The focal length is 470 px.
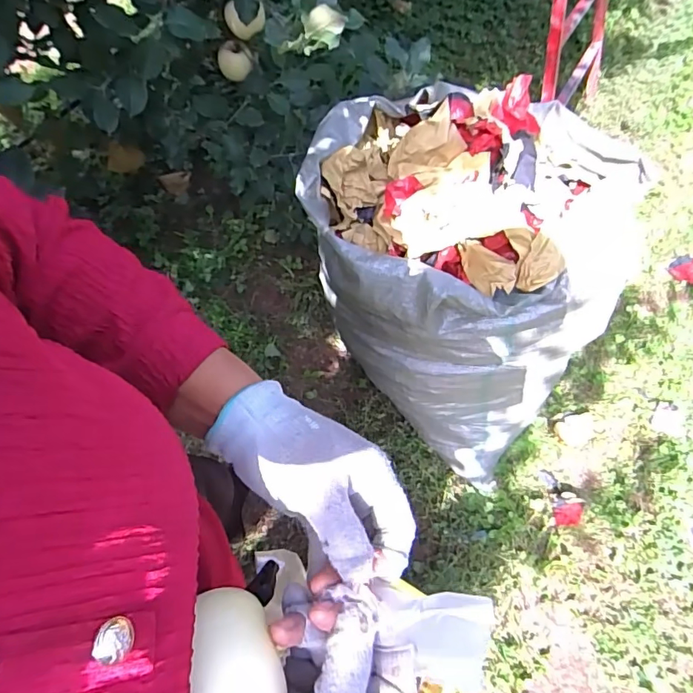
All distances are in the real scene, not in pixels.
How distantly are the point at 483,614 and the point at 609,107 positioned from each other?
2.51 meters

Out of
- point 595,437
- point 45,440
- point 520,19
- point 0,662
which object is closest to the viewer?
point 0,662

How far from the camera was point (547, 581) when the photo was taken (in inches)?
47.94

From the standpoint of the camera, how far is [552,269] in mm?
766

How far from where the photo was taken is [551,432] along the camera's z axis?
4.628ft

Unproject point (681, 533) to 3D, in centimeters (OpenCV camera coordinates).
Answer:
(90.4, 50.4, 127.6)

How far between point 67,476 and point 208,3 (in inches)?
49.15

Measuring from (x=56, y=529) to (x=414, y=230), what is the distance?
75.7 centimetres

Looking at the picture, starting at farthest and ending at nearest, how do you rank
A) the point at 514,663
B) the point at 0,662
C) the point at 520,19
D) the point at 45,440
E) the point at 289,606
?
the point at 520,19, the point at 514,663, the point at 289,606, the point at 45,440, the point at 0,662

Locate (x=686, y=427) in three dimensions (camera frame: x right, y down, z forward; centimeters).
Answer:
(101.5, 24.2, 141.6)

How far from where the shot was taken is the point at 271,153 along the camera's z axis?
1326 millimetres

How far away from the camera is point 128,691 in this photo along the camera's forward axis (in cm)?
16.6

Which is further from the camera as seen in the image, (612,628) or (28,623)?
(612,628)

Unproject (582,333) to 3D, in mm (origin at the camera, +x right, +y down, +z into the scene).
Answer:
(471, -26, 945)

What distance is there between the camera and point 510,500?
1.31m

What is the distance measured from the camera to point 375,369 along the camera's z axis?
43.86 inches

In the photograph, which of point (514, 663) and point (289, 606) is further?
point (514, 663)

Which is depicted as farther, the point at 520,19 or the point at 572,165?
the point at 520,19

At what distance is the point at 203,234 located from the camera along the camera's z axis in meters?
1.74

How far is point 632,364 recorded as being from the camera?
4.983ft

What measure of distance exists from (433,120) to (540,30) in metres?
1.98

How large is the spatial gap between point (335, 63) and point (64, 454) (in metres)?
1.27

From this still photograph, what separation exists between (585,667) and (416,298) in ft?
3.37
